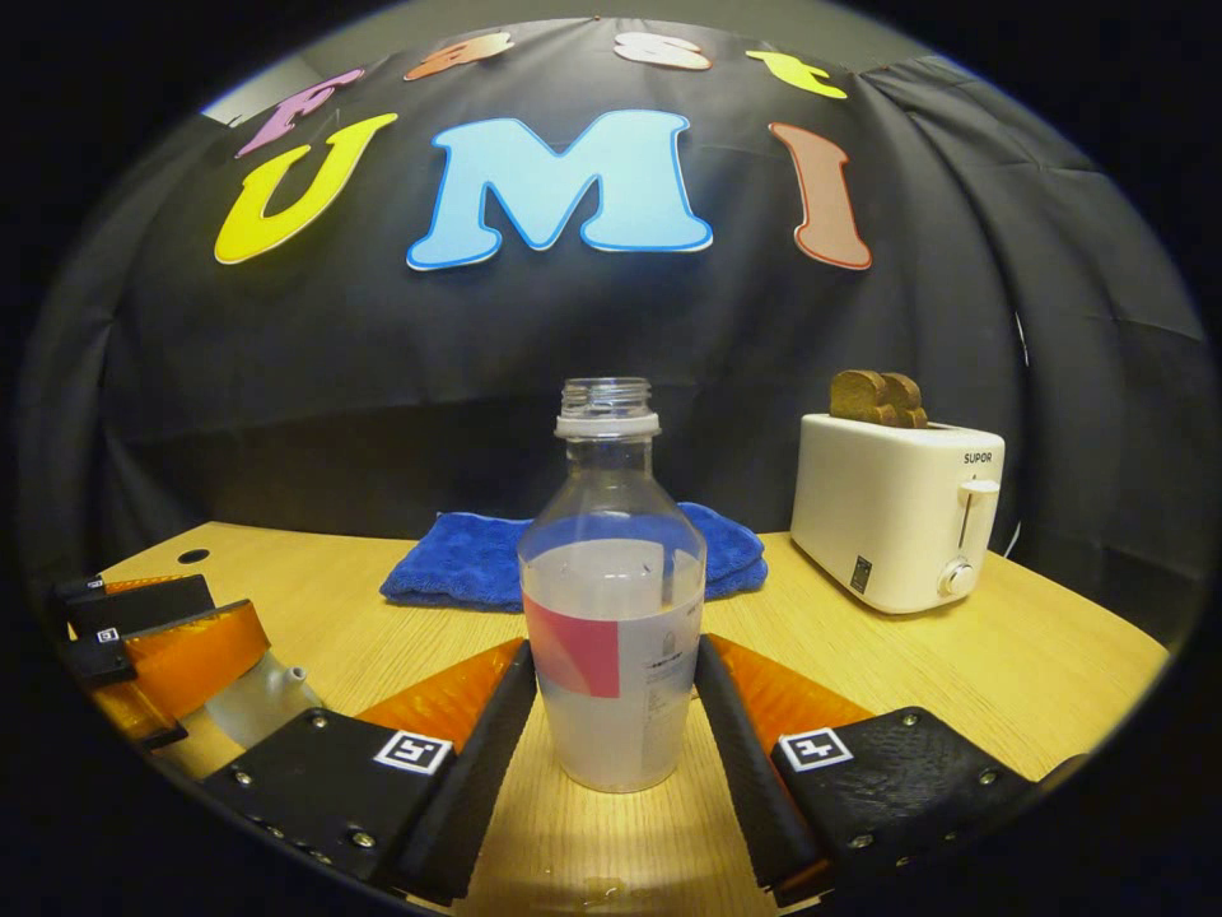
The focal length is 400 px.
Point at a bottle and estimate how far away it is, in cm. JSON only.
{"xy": [614, 549], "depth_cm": 10.5}
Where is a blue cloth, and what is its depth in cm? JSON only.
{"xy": [455, 571], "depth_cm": 32.3}
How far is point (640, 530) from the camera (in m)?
0.11
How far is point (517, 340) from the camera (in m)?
0.41
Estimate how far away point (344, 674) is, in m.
0.20
